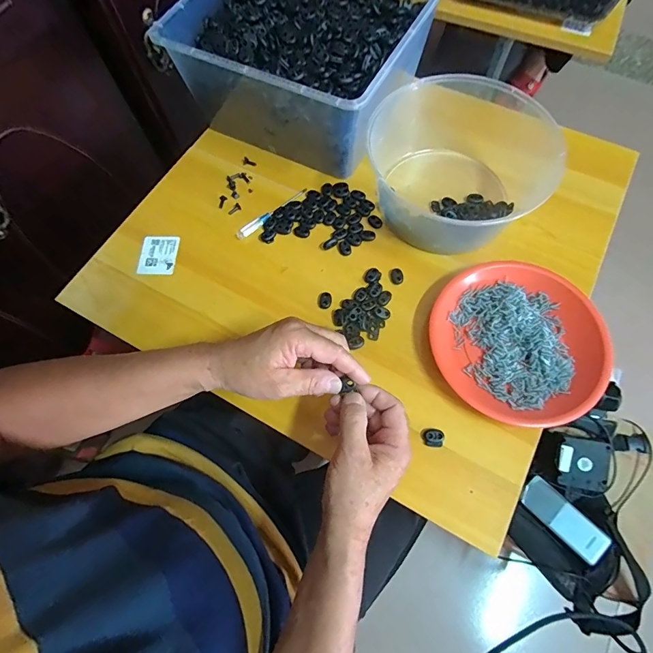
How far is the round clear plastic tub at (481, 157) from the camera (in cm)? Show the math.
Endpoints: (367, 154), (566, 154)
Real size ≈ 26.0 cm
Size in the image = 566 - 367 = 199 px
Focal length ≈ 390 px
Depth = focal length * real size / size in the image = 390 * 26.0 / 199 = 51.0 cm
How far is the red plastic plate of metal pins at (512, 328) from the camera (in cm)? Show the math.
Endpoints: (429, 344), (612, 344)
Real size ≈ 21.0 cm
Size in the image = 612 - 429 = 183 px
Depth = focal length * real size / size in the image = 390 * 21.0 / 183 = 44.8 cm
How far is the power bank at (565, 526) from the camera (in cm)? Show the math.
Endpoints: (525, 485), (603, 555)
Real size ≈ 15.7 cm
Size in the image = sqrt((603 - 525)^2 + (555 - 485)^2) = 105 px
Depth = focal length * real size / size in the image = 390 * 15.7 / 105 = 58.3 cm
